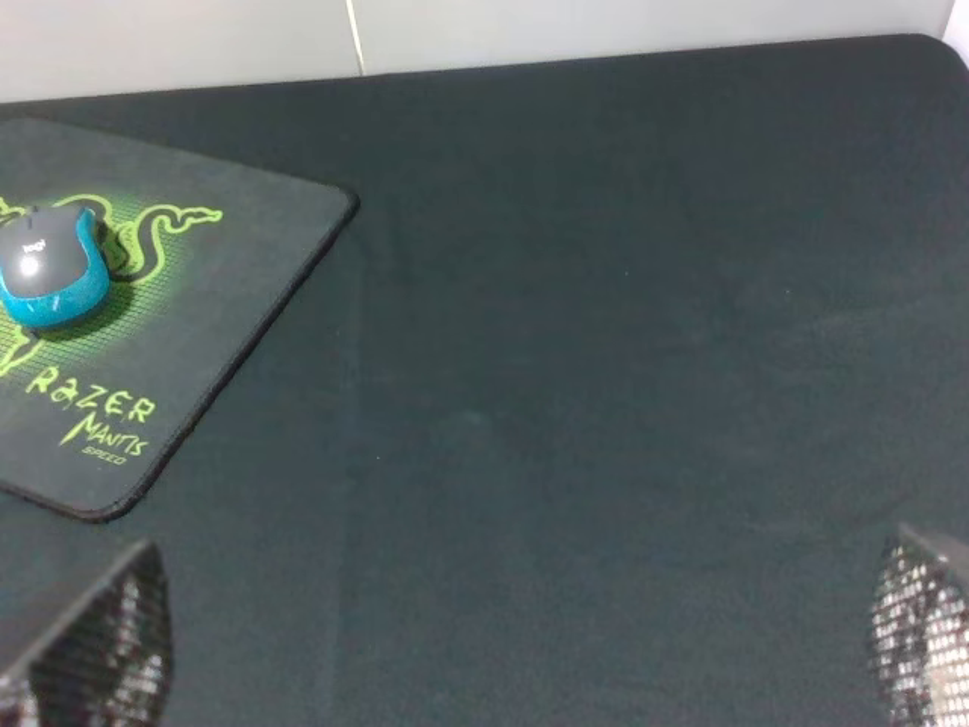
What distance lies between the mouse at column 55, row 265 and the tips of the gripper? Use cm.
=> 43.3
